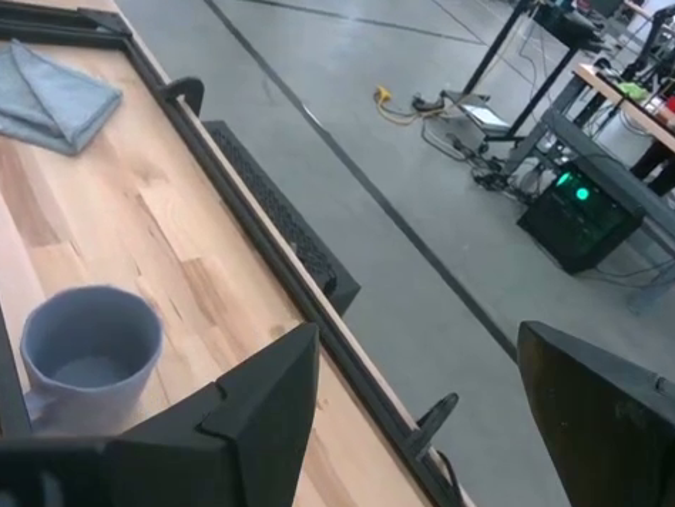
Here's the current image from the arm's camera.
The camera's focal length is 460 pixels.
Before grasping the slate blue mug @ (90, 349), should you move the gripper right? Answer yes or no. No
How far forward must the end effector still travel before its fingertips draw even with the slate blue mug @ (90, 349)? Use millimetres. Roughly 233 millimetres
